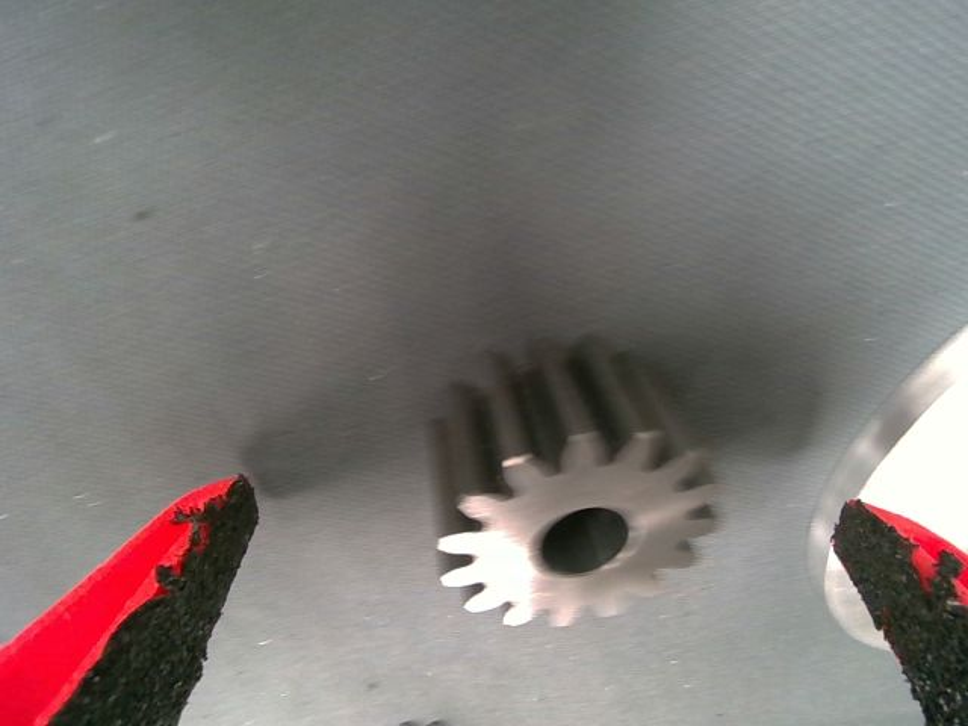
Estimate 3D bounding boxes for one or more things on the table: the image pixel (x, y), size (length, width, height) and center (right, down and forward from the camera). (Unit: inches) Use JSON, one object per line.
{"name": "metal gear", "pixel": [566, 486], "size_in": [1.5, 1.4, 0.9], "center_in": [0.5, 0.7, 3.7]}

